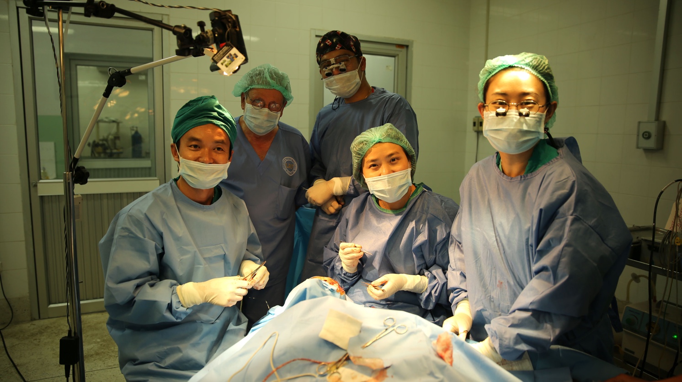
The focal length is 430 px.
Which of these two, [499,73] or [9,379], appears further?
[9,379]

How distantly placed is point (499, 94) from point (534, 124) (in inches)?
6.1

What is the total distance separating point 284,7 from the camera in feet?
12.8

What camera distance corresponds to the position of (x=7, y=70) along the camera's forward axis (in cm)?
320

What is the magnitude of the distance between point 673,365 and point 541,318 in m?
1.38

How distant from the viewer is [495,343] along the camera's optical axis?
4.48 ft

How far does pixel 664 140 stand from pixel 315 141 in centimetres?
234

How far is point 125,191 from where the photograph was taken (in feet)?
12.0

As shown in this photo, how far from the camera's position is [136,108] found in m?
3.70

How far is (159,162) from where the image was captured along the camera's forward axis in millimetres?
3748

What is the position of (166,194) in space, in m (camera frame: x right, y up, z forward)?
(-0.69, -0.01, 1.72)

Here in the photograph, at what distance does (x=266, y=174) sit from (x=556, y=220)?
1423mm

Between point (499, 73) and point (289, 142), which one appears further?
point (289, 142)

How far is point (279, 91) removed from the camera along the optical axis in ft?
7.27

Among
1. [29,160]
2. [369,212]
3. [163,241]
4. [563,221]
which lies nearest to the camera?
[563,221]

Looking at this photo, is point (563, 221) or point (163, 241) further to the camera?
point (163, 241)

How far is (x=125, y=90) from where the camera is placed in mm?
3660

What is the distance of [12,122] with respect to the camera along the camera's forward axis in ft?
10.7

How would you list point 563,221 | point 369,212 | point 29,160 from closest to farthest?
point 563,221 → point 369,212 → point 29,160

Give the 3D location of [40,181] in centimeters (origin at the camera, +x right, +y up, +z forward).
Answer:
(-237, 8, 341)

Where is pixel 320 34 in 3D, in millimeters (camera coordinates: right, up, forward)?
(-195, 1475, 4047)

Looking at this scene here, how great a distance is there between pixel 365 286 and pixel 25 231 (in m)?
3.02

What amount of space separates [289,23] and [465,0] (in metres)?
2.00
